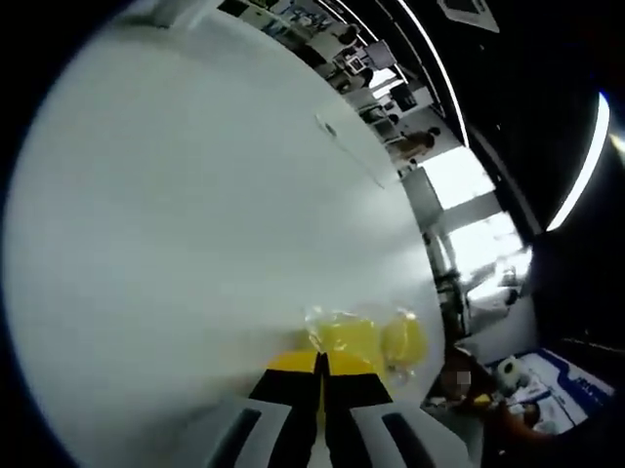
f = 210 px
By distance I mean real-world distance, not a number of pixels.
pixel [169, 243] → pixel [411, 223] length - 80 cm.
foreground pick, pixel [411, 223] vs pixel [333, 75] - Pixel [411, 223].
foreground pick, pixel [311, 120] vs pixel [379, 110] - Pixel [311, 120].
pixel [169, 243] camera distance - 10 cm.
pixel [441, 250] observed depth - 204 cm.
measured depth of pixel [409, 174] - 131 cm.
